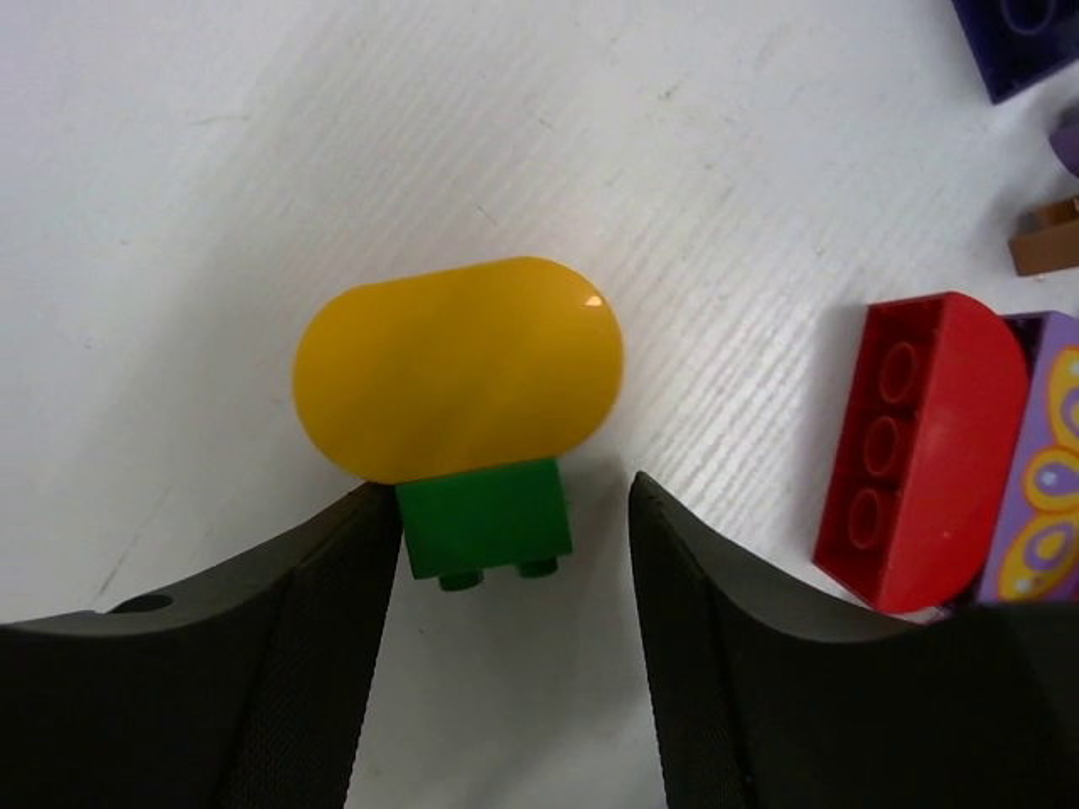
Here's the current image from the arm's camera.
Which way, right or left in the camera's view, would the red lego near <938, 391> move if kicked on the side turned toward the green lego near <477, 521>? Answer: Right.
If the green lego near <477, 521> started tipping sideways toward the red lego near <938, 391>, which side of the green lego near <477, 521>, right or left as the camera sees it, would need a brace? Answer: Right.
